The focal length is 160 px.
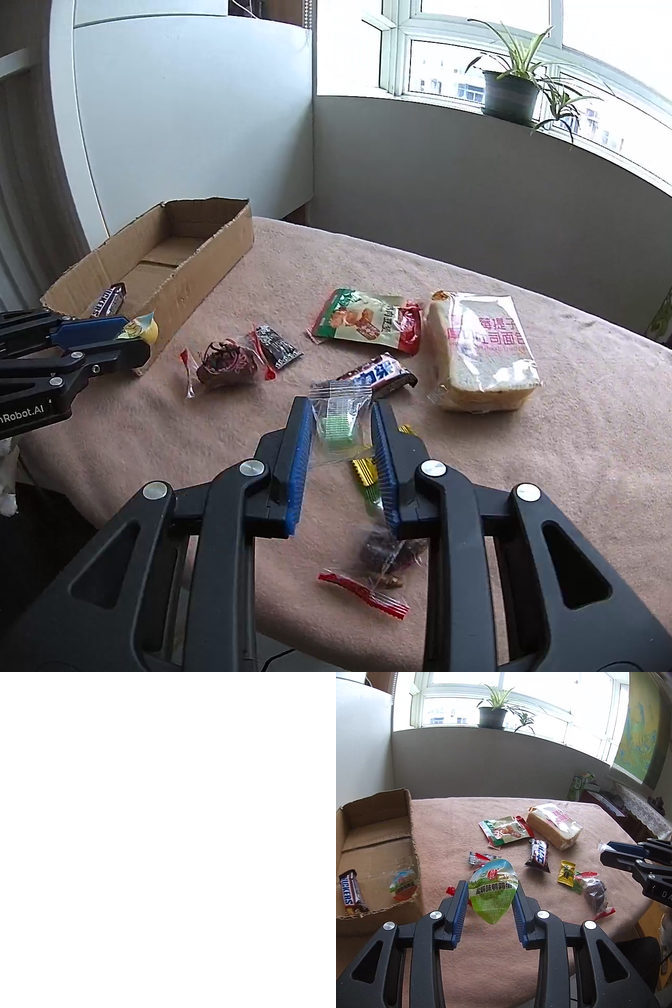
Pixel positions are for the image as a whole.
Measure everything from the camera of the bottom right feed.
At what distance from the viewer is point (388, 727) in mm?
424

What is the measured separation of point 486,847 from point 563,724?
1897 millimetres

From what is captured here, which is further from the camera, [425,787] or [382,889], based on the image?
[425,787]

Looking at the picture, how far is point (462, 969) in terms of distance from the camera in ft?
0.385

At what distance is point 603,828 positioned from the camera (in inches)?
16.84

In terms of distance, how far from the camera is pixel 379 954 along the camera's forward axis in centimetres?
4.0

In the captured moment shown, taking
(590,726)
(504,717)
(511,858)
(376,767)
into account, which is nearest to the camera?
(511,858)

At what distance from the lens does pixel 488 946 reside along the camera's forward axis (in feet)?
0.472

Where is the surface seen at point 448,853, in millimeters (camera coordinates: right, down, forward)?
(-88, 21, 240)

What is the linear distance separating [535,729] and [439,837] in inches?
65.86

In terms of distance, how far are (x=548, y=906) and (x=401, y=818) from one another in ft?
1.041

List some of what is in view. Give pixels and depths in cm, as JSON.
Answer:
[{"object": "green quail egg pack", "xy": [492, 892], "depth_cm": 10.6}, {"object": "green-red snack bag", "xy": [505, 832], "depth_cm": 29.3}, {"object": "pink tablecloth", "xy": [451, 832], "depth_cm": 27.9}]

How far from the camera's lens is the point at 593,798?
33.91 inches

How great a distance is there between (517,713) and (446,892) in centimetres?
71.4

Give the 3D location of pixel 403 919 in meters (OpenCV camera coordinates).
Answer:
(-0.095, 0.076, 0.115)

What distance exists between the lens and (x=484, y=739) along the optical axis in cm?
66.3

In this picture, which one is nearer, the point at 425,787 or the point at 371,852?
the point at 371,852

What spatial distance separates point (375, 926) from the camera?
100mm
